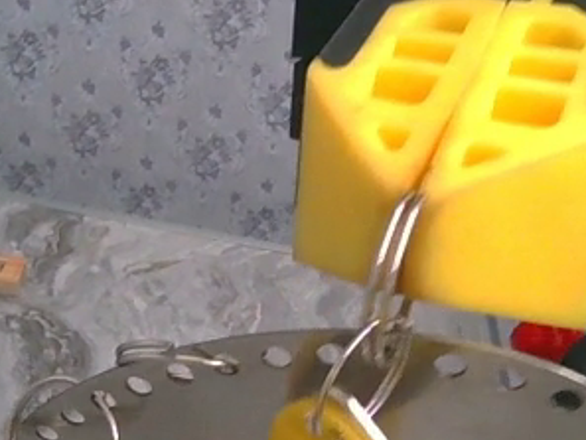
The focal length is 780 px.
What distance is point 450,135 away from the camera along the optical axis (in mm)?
107

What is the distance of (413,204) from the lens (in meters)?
0.098

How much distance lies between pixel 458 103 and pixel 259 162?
62.0 cm

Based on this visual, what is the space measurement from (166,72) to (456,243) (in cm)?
62.2

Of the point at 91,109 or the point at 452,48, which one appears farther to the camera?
the point at 91,109

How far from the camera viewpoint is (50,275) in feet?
1.955

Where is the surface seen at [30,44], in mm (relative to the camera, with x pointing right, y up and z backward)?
(-230, 153, -688)

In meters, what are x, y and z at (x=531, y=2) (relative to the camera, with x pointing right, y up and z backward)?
(0.042, 0.038, -0.138)

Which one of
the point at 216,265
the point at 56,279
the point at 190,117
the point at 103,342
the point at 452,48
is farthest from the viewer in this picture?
the point at 190,117

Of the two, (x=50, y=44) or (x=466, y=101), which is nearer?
(x=466, y=101)

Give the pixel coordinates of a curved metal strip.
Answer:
(537, 407)

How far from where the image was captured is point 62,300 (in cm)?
57.4

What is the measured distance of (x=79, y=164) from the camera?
74.6 cm

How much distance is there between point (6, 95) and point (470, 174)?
2.250ft

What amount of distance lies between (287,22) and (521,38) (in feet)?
1.811

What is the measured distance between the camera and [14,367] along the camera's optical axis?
0.511 metres

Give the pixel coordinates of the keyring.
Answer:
[393, 255]

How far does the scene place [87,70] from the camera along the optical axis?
0.697 meters

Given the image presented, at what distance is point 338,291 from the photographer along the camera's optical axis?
64.8cm
